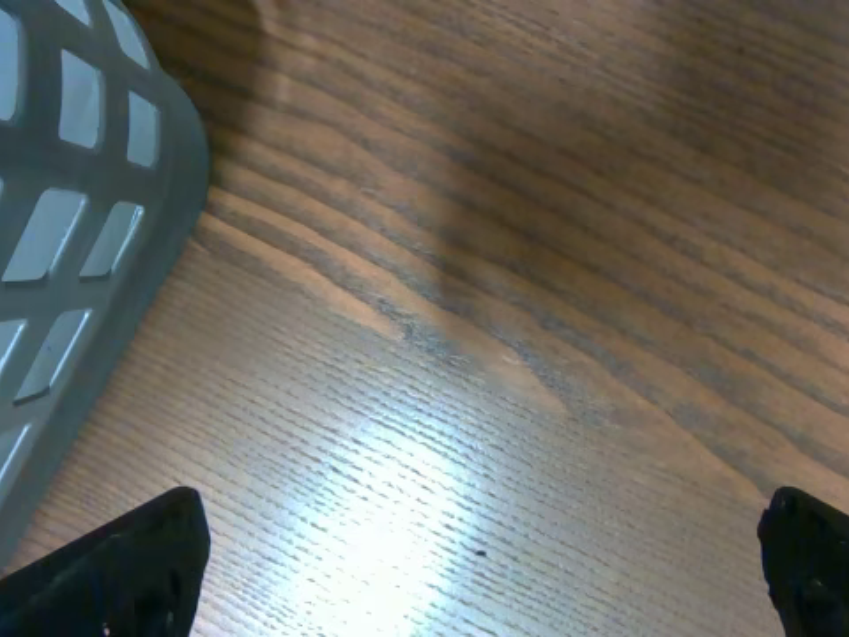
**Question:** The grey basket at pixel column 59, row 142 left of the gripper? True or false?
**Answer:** True.

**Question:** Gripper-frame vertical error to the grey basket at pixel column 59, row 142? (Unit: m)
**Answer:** up 0.053

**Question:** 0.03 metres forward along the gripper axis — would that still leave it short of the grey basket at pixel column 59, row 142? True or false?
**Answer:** True.

